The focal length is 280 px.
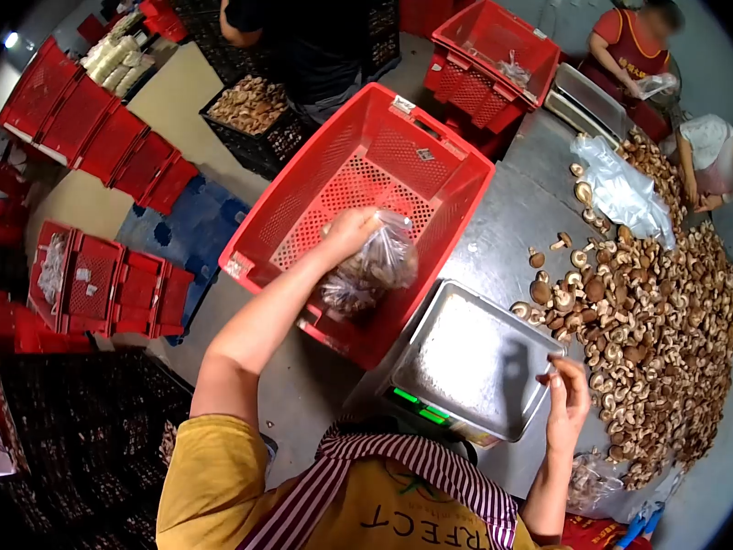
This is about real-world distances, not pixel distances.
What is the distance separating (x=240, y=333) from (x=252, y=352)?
0.03 m

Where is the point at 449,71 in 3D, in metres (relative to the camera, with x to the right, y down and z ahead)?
(0.293, -0.727, 0.783)

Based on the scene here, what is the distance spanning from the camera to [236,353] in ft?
1.07

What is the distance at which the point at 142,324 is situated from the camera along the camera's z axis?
1.07 meters

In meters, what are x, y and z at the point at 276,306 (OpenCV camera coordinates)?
(-0.128, 0.045, 0.387)

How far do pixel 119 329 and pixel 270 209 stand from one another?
40.18 inches

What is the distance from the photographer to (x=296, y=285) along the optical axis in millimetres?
406

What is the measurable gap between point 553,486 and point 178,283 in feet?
5.91

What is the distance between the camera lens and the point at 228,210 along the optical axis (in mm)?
1544

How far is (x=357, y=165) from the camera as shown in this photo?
0.95 m

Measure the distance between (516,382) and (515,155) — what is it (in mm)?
636

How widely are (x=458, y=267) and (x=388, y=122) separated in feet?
1.52

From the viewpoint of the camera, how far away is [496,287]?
64.9cm

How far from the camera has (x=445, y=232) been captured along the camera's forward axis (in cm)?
73.4

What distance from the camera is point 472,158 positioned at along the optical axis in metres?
0.68

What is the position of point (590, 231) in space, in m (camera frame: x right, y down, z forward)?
(0.679, -0.133, 0.646)

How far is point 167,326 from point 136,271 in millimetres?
453

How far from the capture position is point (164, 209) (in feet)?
5.09
